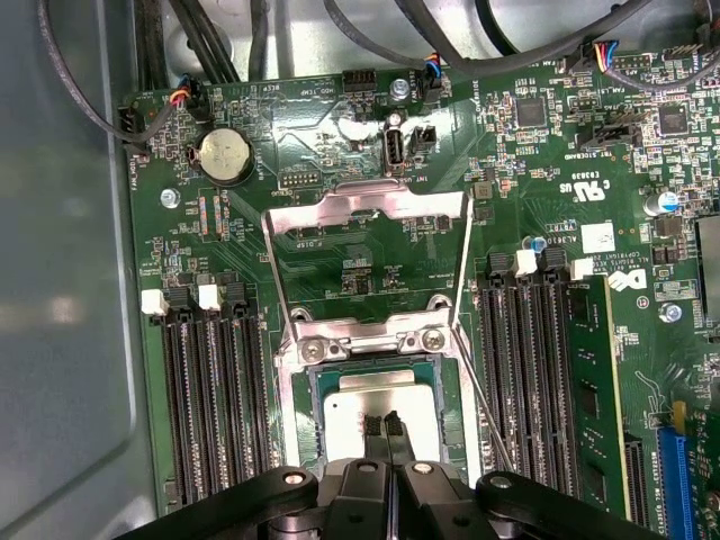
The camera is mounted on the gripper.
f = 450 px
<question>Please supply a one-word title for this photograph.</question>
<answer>Motherboard</answer>
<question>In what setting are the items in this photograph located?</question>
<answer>The items are on a green circuit board inside a metal enclosure.</answer>
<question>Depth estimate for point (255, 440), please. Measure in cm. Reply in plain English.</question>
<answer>Its depth is about 17.3 cm.</answer>
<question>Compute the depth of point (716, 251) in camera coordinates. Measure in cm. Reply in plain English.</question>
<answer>About 17.2 cm.</answer>
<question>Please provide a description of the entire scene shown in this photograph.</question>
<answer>A black gripper reaches in from the bottom of the view towards a processor in an open socket on a green circuit board. Rows of memory slots flank the socket, and a green memory module stands on the right side. A round silver battery, several cables and a grey metal panel are also visible.</answer>
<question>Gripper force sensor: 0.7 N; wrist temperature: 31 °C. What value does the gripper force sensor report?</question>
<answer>0.7 N</answer>
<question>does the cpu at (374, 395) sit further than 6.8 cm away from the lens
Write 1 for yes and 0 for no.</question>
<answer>1</answer>
